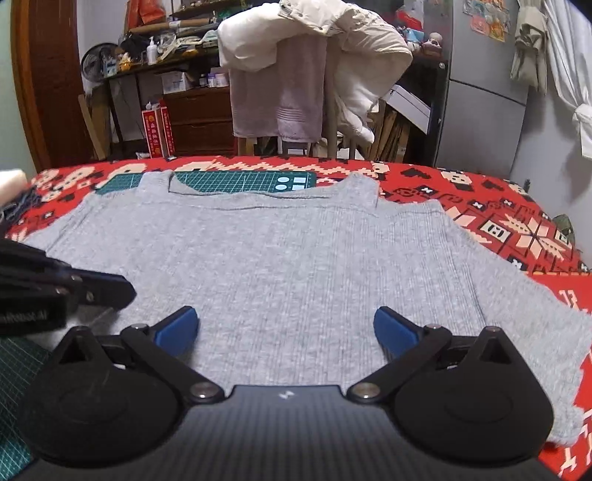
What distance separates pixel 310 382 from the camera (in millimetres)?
124

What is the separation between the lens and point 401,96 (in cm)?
114.1

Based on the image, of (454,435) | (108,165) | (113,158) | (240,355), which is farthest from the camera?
(113,158)

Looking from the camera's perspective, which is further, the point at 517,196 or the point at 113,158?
the point at 113,158

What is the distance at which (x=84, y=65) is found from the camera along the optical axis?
1.44 metres

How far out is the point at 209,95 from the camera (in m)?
1.42

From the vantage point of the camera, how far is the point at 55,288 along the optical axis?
93 millimetres

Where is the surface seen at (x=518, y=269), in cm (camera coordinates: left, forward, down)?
(-20.8, 17.8, 2.4)

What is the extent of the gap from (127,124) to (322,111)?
209.7 centimetres

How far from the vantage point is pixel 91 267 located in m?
0.19

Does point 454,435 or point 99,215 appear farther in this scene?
point 99,215

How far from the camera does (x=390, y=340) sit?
0.12 metres

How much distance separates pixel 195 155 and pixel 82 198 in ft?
4.89

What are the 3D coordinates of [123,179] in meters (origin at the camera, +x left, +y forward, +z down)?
(0.241, 0.348, -0.095)

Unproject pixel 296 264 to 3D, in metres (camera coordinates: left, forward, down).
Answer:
(-0.007, 0.187, 0.014)

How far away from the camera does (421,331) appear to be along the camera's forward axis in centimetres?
9.2

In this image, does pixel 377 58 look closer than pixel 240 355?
No

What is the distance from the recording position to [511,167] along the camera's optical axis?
115.1 centimetres

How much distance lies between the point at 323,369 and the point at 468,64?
147.1 centimetres

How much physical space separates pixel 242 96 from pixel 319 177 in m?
0.58

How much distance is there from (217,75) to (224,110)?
0.769 feet

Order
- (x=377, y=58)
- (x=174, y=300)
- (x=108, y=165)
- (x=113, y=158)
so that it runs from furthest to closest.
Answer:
(x=113, y=158), (x=377, y=58), (x=108, y=165), (x=174, y=300)

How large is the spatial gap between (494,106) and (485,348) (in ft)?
5.05
